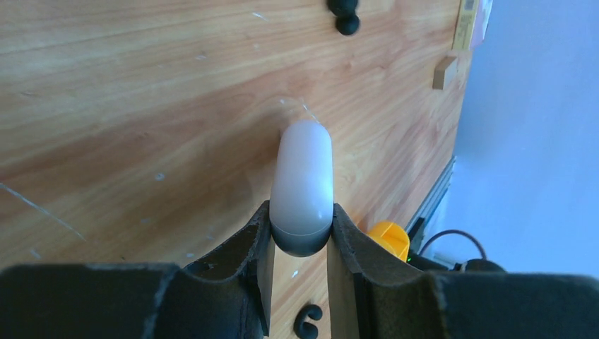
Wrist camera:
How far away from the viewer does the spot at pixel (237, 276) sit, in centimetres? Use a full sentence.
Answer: The spot at pixel (237, 276) lies at roughly 6.4 cm from the camera.
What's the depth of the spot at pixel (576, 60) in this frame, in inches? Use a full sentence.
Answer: The spot at pixel (576, 60) appears at a camera distance of 18.3 in.
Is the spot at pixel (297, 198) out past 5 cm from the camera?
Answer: yep
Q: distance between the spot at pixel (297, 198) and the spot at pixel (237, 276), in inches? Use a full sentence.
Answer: The distance from the spot at pixel (297, 198) to the spot at pixel (237, 276) is 2.0 in.
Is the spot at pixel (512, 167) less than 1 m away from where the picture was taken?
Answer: yep
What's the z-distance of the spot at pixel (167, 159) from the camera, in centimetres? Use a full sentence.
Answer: From the viewpoint of this photo, the spot at pixel (167, 159) is 10.9 cm away.
